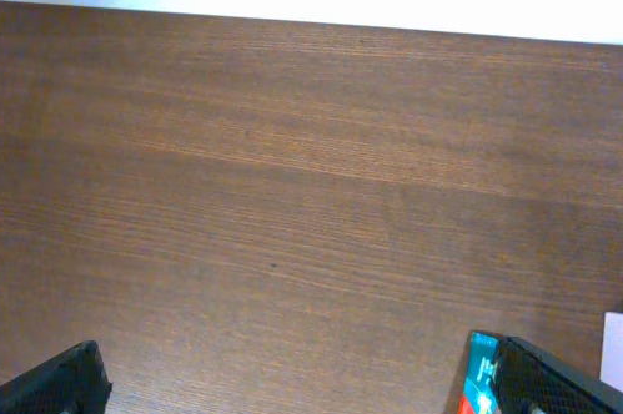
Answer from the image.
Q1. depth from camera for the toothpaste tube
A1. It's roughly 32.3 centimeters from the lens.

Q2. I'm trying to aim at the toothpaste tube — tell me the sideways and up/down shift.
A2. Go 13.8 centimeters to the right and 20.6 centimeters down.

